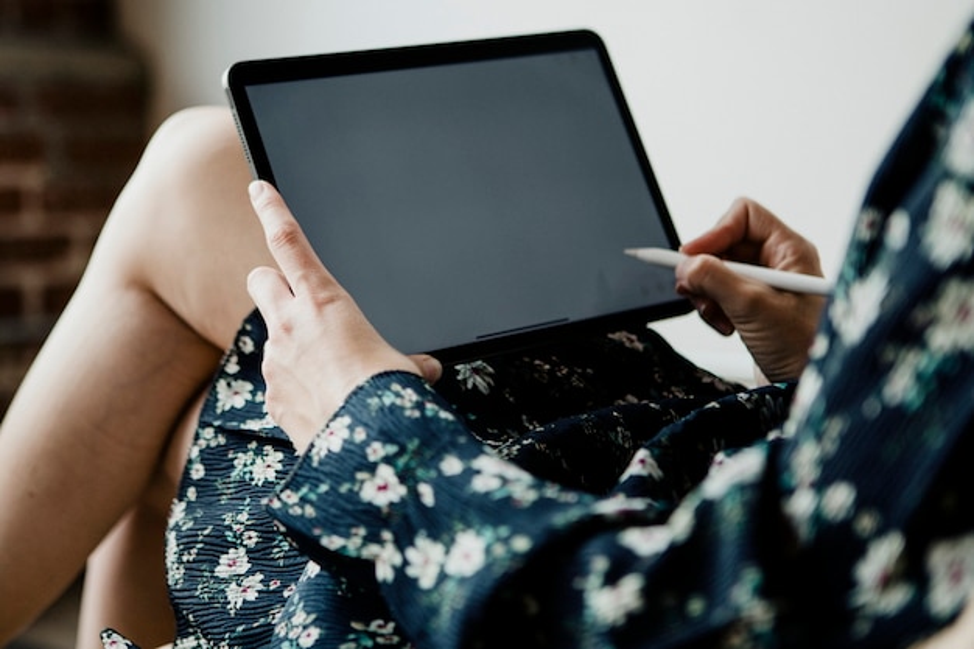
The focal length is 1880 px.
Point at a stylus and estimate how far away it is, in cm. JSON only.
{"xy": [742, 270], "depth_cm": 105.5}
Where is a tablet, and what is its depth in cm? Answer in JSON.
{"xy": [467, 185], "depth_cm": 103.6}
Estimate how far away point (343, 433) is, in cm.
79.9
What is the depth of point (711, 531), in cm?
72.1
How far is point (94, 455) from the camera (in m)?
1.145
